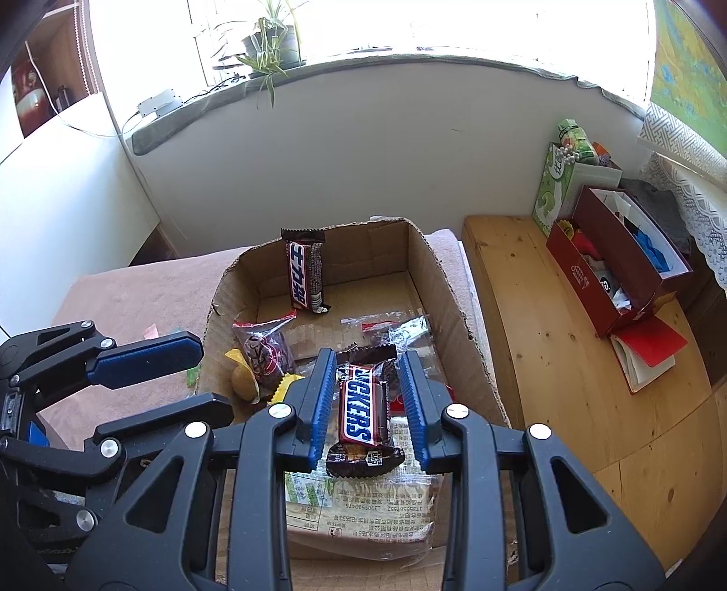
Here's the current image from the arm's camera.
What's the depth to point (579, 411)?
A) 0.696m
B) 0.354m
B
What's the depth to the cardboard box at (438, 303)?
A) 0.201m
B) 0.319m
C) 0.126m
A
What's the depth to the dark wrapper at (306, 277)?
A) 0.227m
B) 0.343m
A
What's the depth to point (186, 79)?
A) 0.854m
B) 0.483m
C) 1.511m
A
